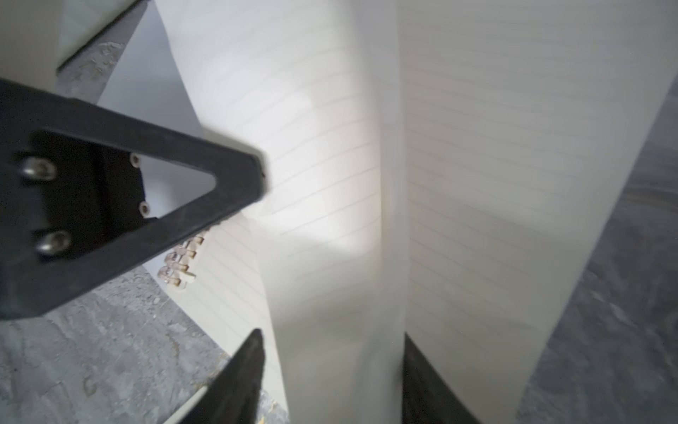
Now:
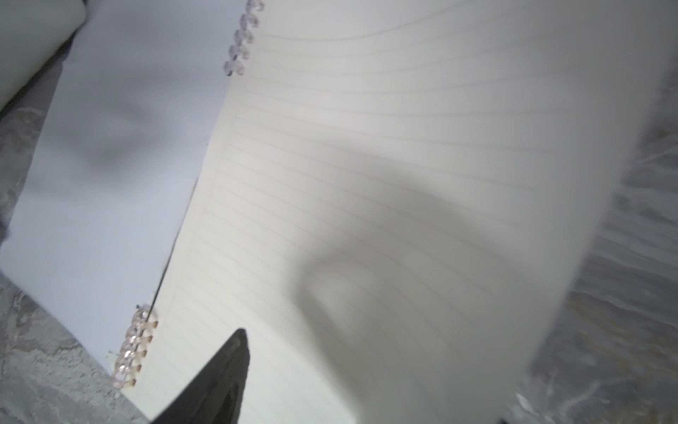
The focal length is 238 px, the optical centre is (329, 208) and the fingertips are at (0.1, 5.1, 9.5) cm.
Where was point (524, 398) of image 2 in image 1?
[620, 309]
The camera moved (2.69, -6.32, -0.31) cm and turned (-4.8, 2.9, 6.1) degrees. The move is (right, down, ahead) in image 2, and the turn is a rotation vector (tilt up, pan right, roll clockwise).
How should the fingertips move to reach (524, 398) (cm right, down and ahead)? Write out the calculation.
Same point in image 1: (620, 309)
Lens distortion: small
With the camera's turn undone = (620, 309) rotated by (4.8, -2.9, -6.1) degrees = (592, 253)
Shift in y = 253 - 398 = -145 px
Pixels from centre = 253 - 208 = 45 px
Depth = (focal length × move down - pixels from centre × move ahead) / shift = (238 × (-6.32) - 45 × (-0.31)) / (-145) = (-1504.16 - (-13.95)) / (-145) = -1490.21 / (-145) = 10.3 cm
Right of the camera ≈ 8.5 cm
Down from the camera ≈ 7.7 cm
From the fingertips = (right, down, depth) - fingertips = (8.5, 7.7, 10.3) - (0.1, 5.1, 9.5) = (8.4, 2.6, 0.8) cm
Would the fingertips close on that exact spot? no
